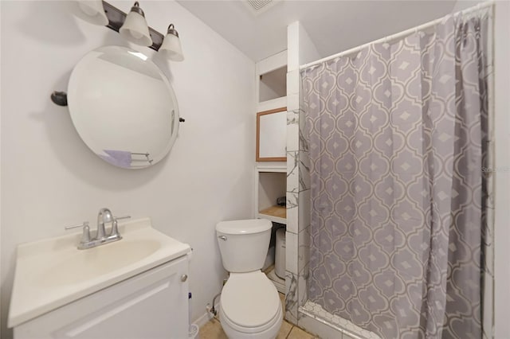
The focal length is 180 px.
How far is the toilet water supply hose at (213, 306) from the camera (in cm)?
140.7
